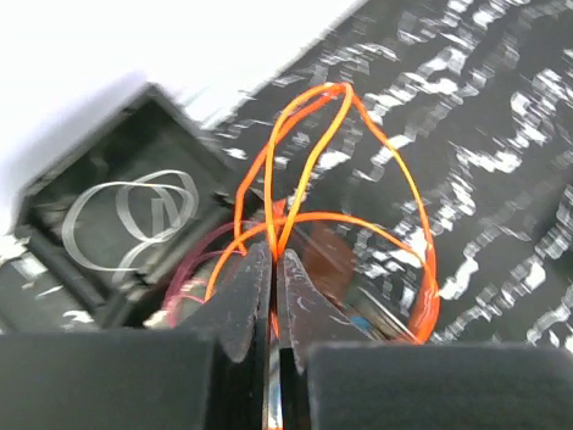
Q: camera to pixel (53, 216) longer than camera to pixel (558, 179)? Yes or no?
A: no
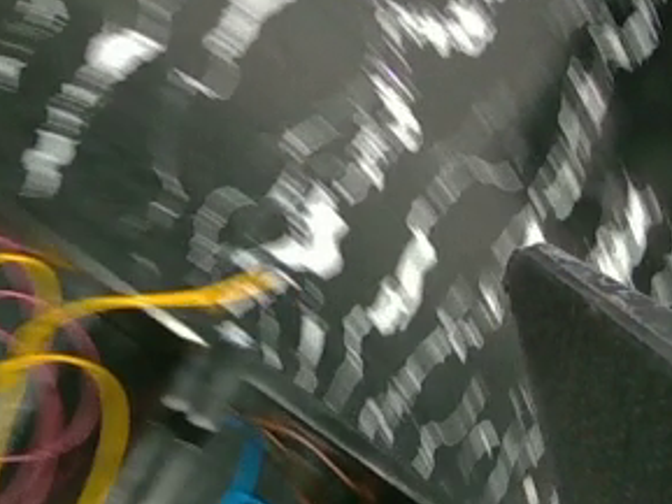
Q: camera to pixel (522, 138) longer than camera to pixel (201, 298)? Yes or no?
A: yes
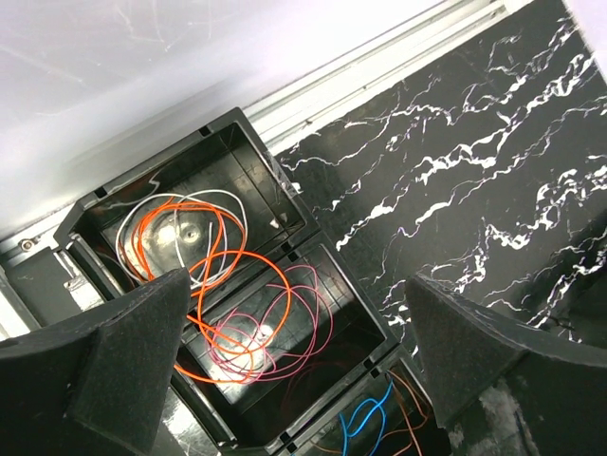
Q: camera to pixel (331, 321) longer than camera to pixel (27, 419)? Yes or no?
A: yes
